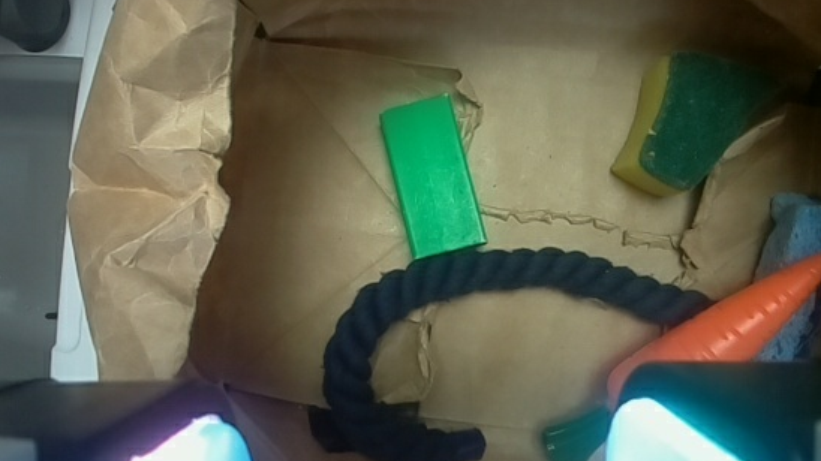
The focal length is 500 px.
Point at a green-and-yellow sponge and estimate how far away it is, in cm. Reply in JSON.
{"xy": [688, 120], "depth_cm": 17.9}
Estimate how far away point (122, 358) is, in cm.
9.9
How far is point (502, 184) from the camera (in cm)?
21.1
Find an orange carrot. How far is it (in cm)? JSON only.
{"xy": [718, 330], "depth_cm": 17.4}
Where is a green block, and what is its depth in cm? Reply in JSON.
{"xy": [430, 172], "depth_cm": 19.3}
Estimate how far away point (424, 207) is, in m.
0.192
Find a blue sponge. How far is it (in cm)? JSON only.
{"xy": [797, 241], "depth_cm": 17.6}
